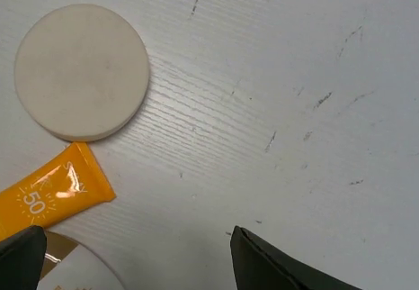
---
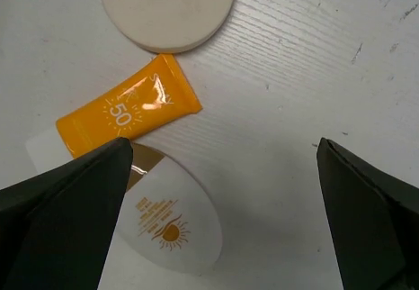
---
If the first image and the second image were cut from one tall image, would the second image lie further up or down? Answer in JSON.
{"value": "down"}
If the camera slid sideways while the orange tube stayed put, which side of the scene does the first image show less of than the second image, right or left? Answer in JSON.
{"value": "left"}
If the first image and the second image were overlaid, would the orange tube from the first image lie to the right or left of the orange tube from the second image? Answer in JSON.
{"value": "left"}
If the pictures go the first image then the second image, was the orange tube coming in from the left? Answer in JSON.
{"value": "yes"}
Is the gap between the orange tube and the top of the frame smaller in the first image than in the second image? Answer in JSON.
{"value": "no"}
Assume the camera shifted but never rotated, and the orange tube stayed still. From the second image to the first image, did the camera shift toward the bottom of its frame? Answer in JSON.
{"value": "no"}
